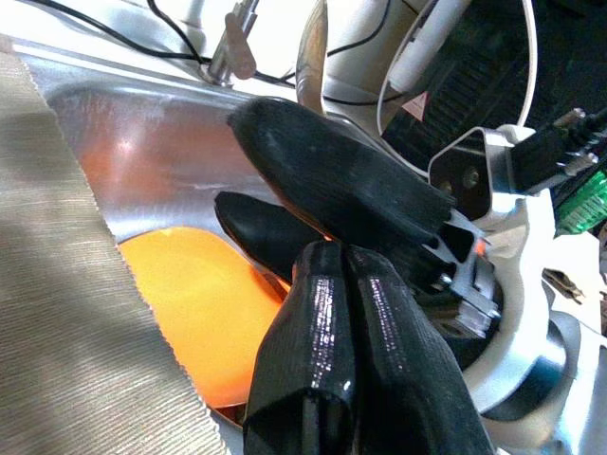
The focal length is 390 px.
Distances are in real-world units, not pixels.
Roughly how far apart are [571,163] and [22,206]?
0.231 meters

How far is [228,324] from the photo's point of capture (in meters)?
0.434

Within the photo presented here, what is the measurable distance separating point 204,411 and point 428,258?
0.107m

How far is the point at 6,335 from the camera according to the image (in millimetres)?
135

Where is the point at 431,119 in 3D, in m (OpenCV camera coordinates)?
(0.202, -0.175, 0.616)

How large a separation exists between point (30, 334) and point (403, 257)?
13.6 cm

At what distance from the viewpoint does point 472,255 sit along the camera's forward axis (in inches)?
4.49

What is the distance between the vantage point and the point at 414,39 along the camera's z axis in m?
0.636

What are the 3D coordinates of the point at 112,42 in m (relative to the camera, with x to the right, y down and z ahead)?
(-0.197, -0.189, 0.386)

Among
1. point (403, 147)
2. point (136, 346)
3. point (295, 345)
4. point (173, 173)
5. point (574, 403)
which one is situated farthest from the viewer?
point (403, 147)

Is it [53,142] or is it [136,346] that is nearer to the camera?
[136,346]

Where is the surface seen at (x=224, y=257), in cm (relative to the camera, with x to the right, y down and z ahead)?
(-10.6, 3.8, 49.9)

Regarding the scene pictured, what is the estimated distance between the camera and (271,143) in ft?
0.322

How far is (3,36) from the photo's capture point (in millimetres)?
292

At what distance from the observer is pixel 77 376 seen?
0.138 meters

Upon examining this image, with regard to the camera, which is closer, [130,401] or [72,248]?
[130,401]

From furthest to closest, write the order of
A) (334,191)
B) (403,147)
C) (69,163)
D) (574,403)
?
(403,147)
(69,163)
(574,403)
(334,191)

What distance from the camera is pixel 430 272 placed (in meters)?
0.110

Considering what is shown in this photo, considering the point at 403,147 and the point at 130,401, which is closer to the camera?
the point at 130,401

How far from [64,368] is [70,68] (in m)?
0.273

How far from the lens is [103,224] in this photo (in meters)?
0.196

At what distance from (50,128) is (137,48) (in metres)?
0.219

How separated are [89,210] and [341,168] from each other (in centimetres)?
15.7
